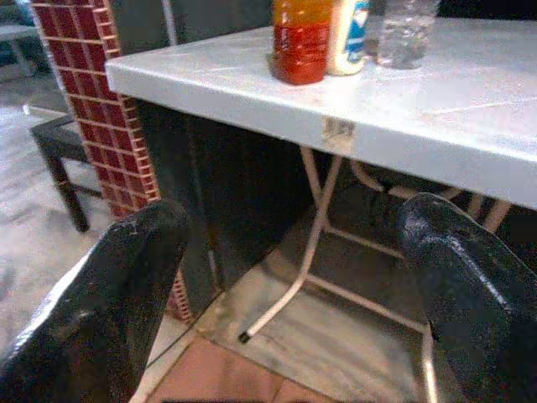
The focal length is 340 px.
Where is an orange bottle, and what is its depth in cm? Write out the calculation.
Pixel: (300, 20)
Opposite edges: (274, 42), (327, 42)
Size in pixels = 327 - 274 = 53 px
Actual size ≈ 5.9 cm
Distance from the camera = focal length * actual size / size in pixels = 340 * 5.9 / 53 = 37.8 cm
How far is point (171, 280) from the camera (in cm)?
9.0
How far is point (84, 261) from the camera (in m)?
0.066
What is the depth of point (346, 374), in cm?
82.6
